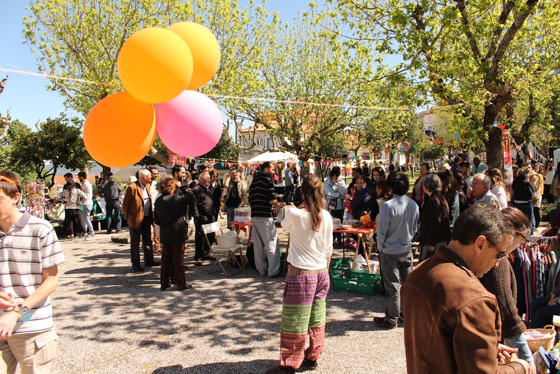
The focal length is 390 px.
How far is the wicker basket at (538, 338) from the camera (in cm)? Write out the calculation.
Endpoints: (526, 340), (556, 332)
Physical size: about 22.5 cm
Size in the image = sqrt((556 - 526)^2 + (340 - 332)^2) = 31 px
Distance = focal length * physical size / size in the image = 390 * 22.5 / 31 = 283.1 cm
